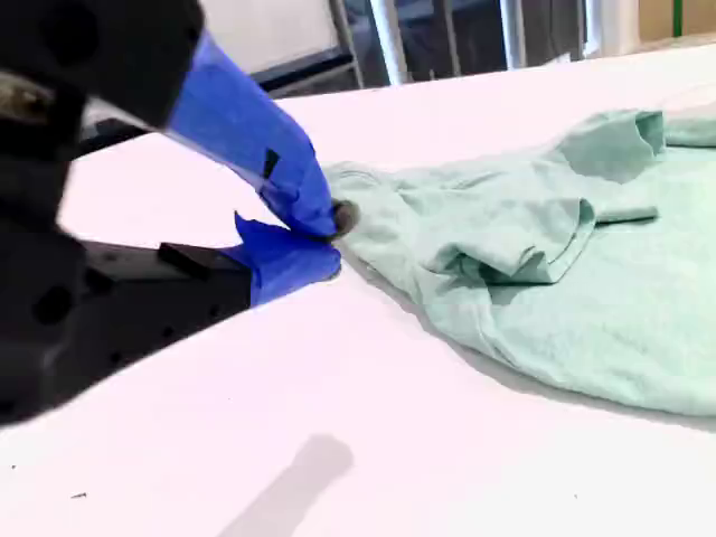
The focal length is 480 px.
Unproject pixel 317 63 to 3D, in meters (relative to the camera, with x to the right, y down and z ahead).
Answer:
(-0.183, -0.599, 1.351)

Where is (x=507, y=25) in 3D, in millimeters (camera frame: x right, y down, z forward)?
(569, -1180, 2246)

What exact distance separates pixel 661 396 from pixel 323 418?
0.08 meters

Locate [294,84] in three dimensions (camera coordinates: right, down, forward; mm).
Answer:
(-235, -512, 1293)

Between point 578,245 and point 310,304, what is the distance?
10.3 centimetres

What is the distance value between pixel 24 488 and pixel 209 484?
6.1 centimetres

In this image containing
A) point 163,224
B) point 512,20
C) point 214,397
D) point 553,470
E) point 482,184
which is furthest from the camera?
point 512,20

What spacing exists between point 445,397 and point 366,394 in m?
0.02

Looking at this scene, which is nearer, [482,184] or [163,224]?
[482,184]

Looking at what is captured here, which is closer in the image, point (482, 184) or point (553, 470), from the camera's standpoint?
point (553, 470)

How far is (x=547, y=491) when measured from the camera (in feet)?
0.33

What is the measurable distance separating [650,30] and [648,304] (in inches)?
114.44

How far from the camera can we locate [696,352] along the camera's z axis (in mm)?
116

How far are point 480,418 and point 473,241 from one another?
0.06 m

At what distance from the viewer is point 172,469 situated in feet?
0.43

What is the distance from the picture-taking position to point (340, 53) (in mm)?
1426

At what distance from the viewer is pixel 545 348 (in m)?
0.13

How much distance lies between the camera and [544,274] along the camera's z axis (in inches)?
6.02

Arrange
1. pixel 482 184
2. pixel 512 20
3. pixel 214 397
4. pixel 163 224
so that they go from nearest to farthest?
pixel 214 397, pixel 482 184, pixel 163 224, pixel 512 20

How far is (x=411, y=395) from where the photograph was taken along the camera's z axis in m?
0.13

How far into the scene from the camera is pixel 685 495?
0.09m

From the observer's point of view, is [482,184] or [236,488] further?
[482,184]

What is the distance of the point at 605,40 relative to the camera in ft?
8.28
